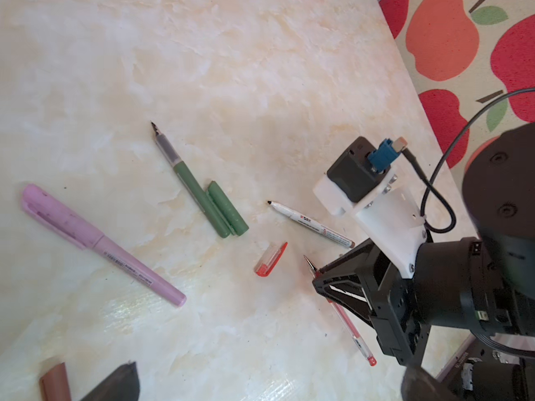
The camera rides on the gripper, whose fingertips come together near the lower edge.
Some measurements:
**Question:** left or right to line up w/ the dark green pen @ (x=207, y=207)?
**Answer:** left

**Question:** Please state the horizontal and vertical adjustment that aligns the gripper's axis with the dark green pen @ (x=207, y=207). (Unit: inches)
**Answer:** left 2.2in and down 0.9in

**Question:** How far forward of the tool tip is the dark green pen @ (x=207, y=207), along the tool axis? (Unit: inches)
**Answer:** 7.1in

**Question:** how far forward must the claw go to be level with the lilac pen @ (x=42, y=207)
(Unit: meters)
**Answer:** 0.120m

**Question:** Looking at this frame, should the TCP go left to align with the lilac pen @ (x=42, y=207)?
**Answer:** yep

